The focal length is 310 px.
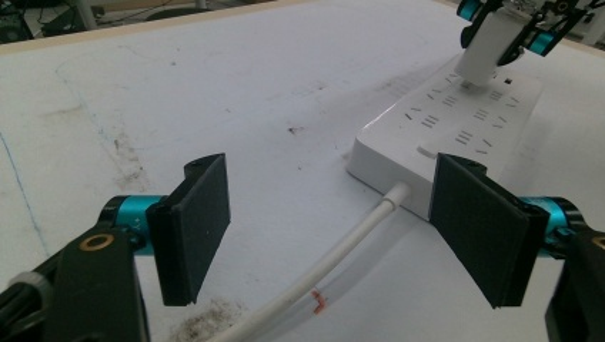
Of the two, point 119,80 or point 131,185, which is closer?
point 131,185

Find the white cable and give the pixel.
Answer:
(340, 251)

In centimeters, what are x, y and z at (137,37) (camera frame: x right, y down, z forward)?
(-18.6, -15.1, 34.7)

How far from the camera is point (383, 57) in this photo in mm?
373

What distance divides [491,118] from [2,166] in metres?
0.34

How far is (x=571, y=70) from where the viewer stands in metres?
0.40

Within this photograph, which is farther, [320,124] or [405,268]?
[320,124]

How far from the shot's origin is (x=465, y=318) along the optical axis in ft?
0.50

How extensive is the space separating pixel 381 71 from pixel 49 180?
310 mm

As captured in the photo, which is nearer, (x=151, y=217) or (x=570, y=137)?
(x=151, y=217)

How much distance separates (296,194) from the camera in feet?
0.66

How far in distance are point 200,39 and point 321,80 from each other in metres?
0.16

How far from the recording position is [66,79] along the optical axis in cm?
27.1

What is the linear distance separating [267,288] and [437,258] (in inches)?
3.83

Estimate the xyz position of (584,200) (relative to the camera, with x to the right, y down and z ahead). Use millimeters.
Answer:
(205, 21, 224)

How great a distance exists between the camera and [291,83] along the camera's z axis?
12.02 inches

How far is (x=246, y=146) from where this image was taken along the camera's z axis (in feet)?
0.76

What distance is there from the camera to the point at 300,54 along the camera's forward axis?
1.161 feet
